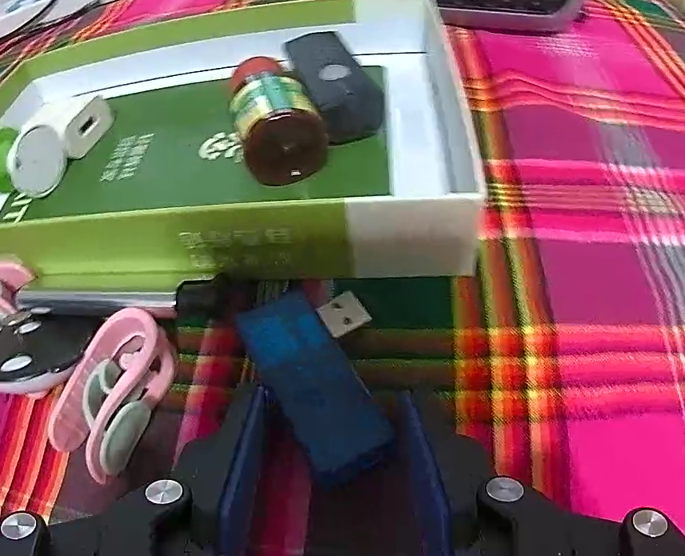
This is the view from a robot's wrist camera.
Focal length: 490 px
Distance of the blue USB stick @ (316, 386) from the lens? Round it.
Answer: Approximately 5 inches.
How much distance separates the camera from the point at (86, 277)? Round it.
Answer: 6 inches.
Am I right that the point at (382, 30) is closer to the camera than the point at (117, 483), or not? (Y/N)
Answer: N.
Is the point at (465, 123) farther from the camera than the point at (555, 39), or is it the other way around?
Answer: That would be the point at (555, 39).
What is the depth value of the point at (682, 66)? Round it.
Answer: About 9 inches from the camera.
